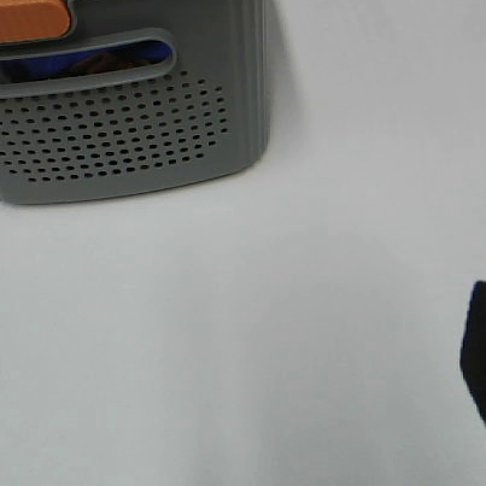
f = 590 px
Input: Which side of the fingers is the grey perforated basket located at x=123, y=123 on, and how far over? Tell me briefly.
Output: Should be 6.5cm to the left.
Input: how far do the fingers have to go forward to get to the grey perforated basket located at x=123, y=123
Tell me briefly.
Output: Roughly 27.5cm ahead of the tips.
